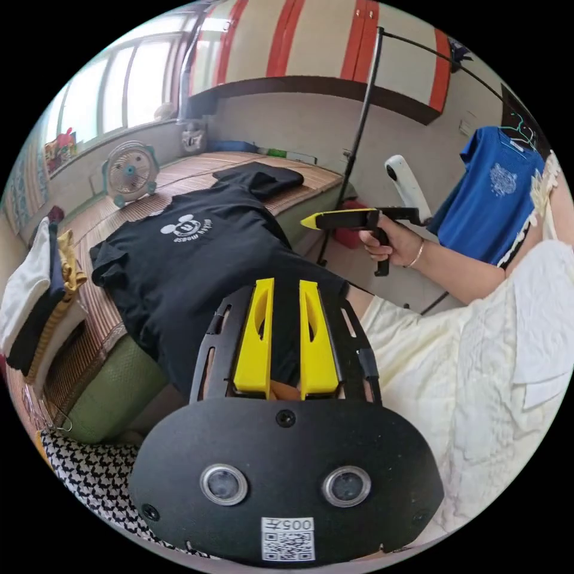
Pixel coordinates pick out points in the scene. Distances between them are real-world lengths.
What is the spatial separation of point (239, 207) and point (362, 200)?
1450mm

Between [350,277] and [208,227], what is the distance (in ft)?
3.90

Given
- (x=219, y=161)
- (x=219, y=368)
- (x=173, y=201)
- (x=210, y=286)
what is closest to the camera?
(x=219, y=368)

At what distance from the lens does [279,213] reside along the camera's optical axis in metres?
0.66

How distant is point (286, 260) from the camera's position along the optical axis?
350 millimetres

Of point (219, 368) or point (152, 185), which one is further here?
point (152, 185)

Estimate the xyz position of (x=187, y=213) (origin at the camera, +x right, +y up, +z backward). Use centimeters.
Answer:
(-41.8, 31.5, -58.0)

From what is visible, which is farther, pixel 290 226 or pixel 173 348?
pixel 290 226

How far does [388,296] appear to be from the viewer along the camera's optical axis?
1.33 meters

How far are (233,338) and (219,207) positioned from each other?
2.209 feet

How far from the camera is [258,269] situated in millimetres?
325

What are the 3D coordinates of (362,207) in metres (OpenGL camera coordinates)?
(0.737, 0.827, -1.471)

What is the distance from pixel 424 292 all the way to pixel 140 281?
7.016 ft

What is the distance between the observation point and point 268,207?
66.6 centimetres

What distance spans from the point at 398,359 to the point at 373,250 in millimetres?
181

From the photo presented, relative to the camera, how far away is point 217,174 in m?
0.74

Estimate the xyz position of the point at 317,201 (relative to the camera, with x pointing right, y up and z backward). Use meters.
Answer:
(0.159, 0.496, -0.858)

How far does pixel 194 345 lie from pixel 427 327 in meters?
0.38

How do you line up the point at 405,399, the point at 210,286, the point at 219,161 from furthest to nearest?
1. the point at 219,161
2. the point at 210,286
3. the point at 405,399

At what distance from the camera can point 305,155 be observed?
1462 mm

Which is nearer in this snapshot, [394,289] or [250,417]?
[250,417]

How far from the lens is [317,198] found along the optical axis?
0.86 meters

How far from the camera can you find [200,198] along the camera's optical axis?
0.65m
